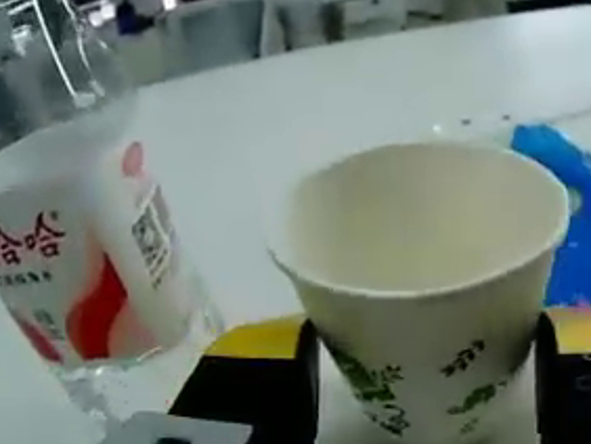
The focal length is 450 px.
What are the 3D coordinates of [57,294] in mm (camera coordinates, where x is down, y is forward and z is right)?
(19, 91, -55)

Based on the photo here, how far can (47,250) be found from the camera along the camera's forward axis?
0.283ft

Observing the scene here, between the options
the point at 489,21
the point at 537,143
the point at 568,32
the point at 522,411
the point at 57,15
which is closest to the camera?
the point at 57,15

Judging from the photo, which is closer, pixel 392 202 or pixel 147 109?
pixel 392 202

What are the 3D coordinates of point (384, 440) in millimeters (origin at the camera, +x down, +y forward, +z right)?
(74, 134, 24)

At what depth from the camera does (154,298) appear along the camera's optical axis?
0.337ft

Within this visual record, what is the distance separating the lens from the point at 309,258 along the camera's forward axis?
4.39 inches

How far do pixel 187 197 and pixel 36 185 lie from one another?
0.258 meters

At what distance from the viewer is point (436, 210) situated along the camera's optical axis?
12.5 cm

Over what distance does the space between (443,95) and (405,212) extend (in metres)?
0.333

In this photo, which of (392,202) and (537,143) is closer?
(392,202)

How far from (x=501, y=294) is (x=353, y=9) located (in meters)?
2.860

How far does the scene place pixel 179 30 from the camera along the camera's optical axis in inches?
49.52

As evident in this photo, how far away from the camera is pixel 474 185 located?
0.383 ft

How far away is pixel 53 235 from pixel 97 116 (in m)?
0.028

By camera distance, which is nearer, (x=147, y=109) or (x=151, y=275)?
(x=151, y=275)

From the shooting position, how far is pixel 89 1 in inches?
109.50

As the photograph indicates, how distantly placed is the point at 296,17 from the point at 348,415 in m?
2.486

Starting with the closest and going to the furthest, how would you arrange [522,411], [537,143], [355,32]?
[522,411] → [537,143] → [355,32]

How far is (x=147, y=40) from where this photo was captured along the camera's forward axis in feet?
14.689

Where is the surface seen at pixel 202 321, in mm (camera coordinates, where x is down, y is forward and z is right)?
(28, 122, -27)

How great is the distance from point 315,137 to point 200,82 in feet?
1.426

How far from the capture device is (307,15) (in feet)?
7.686
